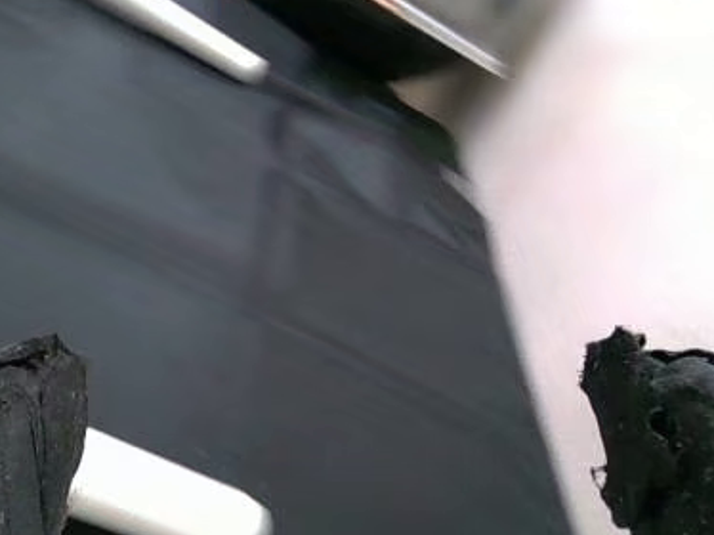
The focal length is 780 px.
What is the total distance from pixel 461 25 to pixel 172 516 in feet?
2.063

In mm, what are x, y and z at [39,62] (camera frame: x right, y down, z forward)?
(-184, -119, 432)

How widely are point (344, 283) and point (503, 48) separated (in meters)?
0.422

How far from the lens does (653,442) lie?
88 millimetres

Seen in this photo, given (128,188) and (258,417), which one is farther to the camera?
(128,188)

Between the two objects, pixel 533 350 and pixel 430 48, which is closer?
pixel 533 350

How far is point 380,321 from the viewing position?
0.429 m

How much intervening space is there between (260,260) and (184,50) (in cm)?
24.3

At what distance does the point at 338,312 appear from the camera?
0.410 m

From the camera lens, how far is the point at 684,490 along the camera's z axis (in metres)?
0.085

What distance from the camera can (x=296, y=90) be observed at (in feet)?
2.114

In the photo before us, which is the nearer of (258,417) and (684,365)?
(684,365)

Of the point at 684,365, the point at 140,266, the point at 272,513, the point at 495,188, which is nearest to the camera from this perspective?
the point at 684,365

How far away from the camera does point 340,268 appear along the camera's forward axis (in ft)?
1.470

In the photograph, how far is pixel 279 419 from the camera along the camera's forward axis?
12.44 inches

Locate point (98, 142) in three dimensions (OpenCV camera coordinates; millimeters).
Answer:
(-138, -67, 402)

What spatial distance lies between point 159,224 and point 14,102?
10.3 centimetres

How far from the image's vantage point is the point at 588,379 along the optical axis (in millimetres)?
104

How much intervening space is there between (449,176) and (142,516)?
20.77 inches

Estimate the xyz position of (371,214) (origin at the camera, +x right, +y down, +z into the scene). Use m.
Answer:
(0.009, -0.036, 0.532)

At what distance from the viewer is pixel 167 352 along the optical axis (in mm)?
305

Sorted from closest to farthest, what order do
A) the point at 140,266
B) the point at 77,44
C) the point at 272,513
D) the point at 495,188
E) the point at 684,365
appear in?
the point at 684,365 < the point at 272,513 < the point at 140,266 < the point at 77,44 < the point at 495,188

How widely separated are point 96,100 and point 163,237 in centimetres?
12.2
